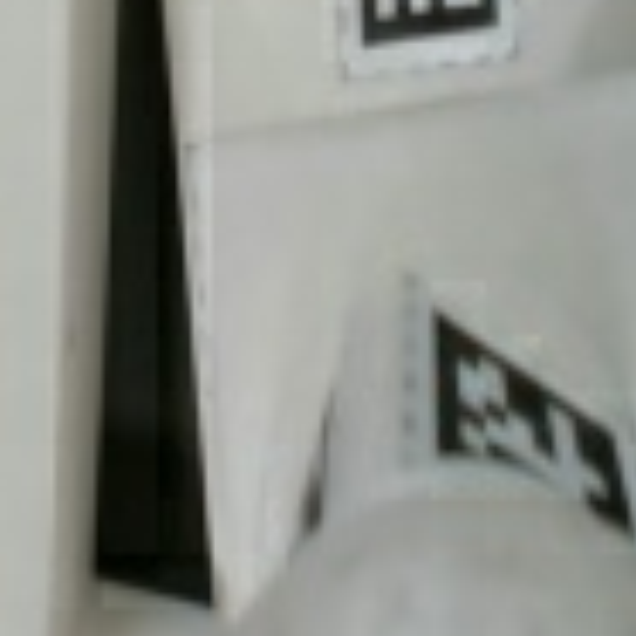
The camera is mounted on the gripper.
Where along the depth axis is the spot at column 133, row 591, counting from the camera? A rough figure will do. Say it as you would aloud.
Twenty centimetres
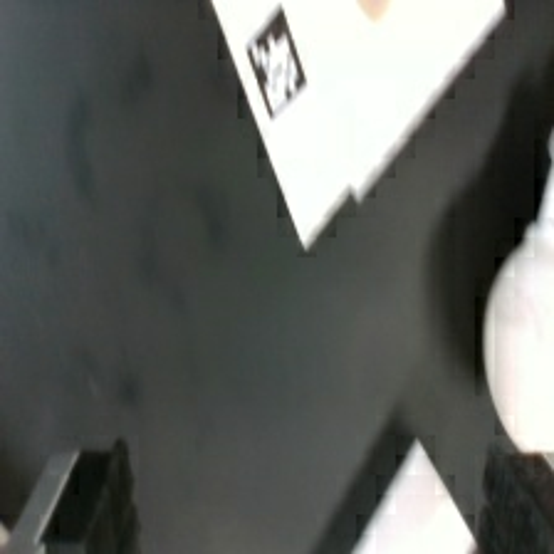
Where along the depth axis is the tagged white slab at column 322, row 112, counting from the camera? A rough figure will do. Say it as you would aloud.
Eighteen centimetres
